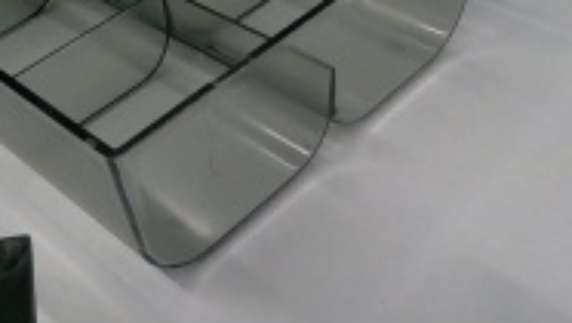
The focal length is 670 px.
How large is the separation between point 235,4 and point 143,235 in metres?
0.109

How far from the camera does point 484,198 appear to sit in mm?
164

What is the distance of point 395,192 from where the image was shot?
0.167m

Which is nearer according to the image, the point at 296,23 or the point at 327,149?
the point at 296,23

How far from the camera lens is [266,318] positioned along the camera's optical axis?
14.2 centimetres

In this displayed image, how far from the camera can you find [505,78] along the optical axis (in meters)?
0.195

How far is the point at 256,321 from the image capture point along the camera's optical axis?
0.142 metres

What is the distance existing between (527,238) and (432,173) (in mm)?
28

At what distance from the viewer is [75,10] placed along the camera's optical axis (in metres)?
0.225

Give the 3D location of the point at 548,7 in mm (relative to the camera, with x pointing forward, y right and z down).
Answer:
(219, 81, -47)

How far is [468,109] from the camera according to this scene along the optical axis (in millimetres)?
187

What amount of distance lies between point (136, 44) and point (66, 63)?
24mm

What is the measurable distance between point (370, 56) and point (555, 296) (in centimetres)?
7.0

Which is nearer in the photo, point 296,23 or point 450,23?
point 296,23

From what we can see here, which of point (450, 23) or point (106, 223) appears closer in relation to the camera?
point (106, 223)

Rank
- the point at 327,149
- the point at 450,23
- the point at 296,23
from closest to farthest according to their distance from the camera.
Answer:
the point at 296,23
the point at 327,149
the point at 450,23

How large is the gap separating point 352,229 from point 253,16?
0.300ft

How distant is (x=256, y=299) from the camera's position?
146 millimetres

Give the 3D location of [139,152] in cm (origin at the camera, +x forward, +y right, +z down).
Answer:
(11.9, -2.6, -0.2)

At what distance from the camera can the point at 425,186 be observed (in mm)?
168

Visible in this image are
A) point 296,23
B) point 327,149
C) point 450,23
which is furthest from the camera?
point 450,23

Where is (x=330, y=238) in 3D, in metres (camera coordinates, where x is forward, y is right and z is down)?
(0.157, 0.010, 0.018)
